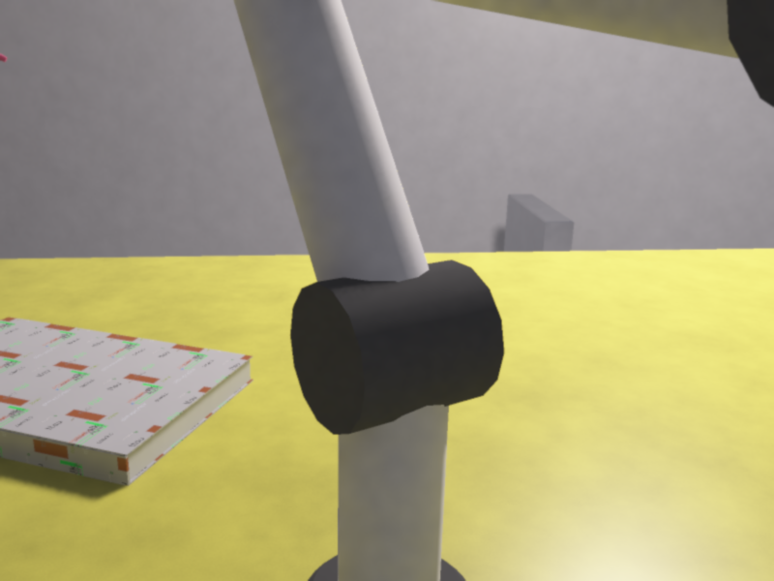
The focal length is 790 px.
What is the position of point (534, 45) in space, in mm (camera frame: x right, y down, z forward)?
(508, -845, 2721)

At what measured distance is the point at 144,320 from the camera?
752 mm

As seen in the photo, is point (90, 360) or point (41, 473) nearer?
point (41, 473)

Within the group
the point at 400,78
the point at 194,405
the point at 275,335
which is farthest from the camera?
the point at 400,78

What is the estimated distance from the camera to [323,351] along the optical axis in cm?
29.2

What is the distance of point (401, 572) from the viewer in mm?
317

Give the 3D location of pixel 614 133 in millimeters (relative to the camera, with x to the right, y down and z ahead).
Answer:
(803, -554, 2784)

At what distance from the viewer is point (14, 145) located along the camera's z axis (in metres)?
3.032

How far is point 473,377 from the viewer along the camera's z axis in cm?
29.9

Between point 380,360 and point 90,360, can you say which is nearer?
point 380,360

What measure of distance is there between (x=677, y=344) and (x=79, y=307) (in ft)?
1.883

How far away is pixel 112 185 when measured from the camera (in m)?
3.040

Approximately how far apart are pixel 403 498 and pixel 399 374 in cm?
5.9

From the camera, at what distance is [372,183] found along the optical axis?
0.302 m

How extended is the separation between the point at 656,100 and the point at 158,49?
5.837 feet

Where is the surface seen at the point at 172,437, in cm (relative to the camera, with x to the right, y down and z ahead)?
(-14.3, 9.8, 52.7)

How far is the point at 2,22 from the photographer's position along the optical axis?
2.890 metres

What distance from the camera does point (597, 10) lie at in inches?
7.37

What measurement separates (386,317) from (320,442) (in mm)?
280

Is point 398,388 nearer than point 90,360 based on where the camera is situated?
Yes

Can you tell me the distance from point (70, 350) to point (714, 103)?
2.599 meters

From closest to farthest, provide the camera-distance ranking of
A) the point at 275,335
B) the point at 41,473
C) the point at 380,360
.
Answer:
the point at 380,360 → the point at 41,473 → the point at 275,335

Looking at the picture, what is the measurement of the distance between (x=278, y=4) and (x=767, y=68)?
0.223 meters
